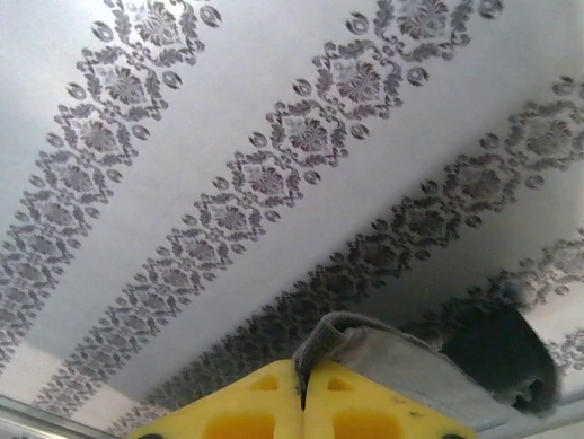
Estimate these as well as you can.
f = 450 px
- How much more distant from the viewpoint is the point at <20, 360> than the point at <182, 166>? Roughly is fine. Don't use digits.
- two hundred seventy-six millimetres
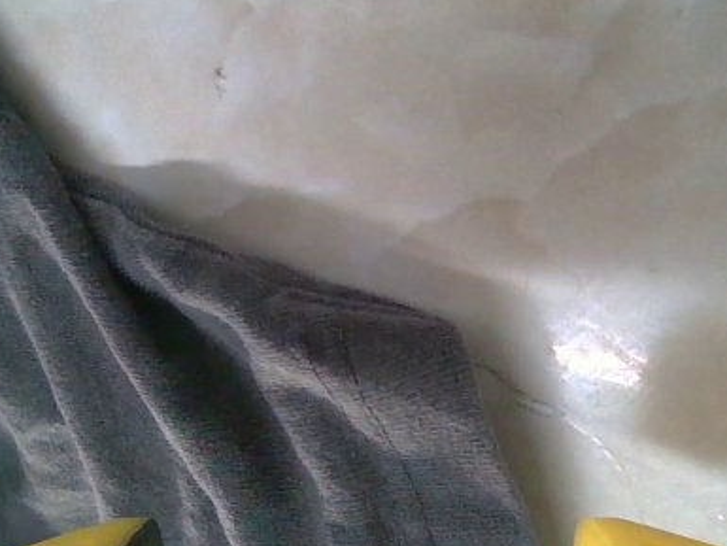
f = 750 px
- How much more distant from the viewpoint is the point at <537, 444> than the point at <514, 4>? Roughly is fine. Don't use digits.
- twenty-three millimetres
